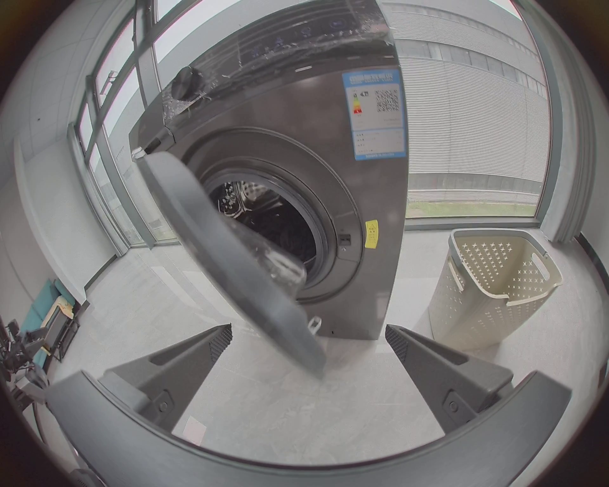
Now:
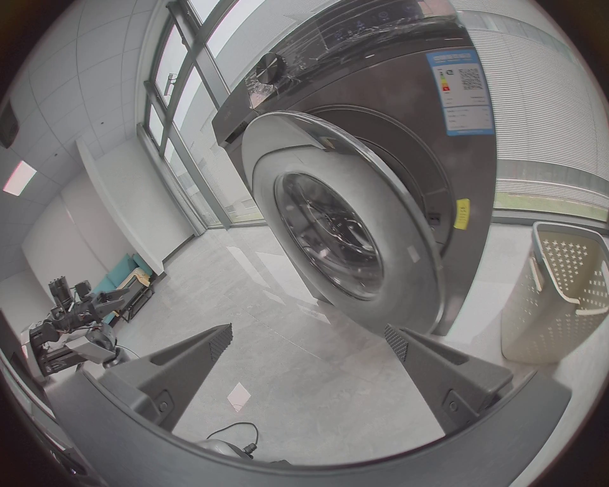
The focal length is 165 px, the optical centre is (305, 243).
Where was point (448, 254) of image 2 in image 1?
[362, 271]
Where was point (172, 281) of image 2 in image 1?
[96, 311]
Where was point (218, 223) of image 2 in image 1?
[141, 241]
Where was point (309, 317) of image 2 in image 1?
[243, 339]
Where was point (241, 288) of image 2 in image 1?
[168, 316]
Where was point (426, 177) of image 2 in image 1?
[334, 201]
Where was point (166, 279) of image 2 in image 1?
[89, 309]
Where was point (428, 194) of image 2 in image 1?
[336, 217]
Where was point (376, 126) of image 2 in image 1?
[283, 150]
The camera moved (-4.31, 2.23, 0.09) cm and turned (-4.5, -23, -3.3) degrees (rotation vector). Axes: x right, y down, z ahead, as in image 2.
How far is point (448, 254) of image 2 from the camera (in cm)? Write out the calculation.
Match in image 1: (362, 271)
Lens distortion: too large to triangulate
Estimated depth: about 24.8 cm
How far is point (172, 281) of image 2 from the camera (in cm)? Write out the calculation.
Match in image 1: (96, 311)
Lens distortion: too large to triangulate
Estimated depth: about 184.8 cm
